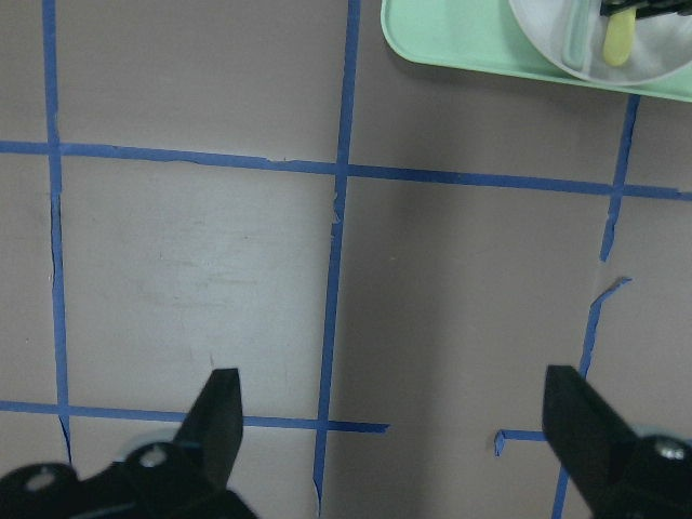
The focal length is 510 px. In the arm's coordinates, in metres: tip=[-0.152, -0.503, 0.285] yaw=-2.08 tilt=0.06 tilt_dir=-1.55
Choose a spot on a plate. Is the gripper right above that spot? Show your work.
Plate: pixel (662, 49)
Going straight down, the gripper lands at: (359, 244)
Offset right in the image ≈ 0.245 m
Offset up in the image ≈ 0.156 m
Image right, in the arm's axes = (cos(yaw), sin(yaw)) = (cos(-2.08), sin(-2.08)) = (-0.487, -0.873)
Image up, in the arm's axes = (-sin(yaw), cos(yaw)) = (0.873, -0.487)
Move = offset right × image right + offset up × image up = 0.245 × (-0.487, -0.873) + 0.156 × (0.873, -0.487) = (0.017, -0.290) m
Goal = tip + move = (-0.152, -0.503) + (0.017, -0.290) = (-0.135, -0.793) m
Length of the move = √(0.017² + (-0.290)²) = 0.290 m
Lined up (within 0.02 m)? 0.290 ≥ 0.02, so no
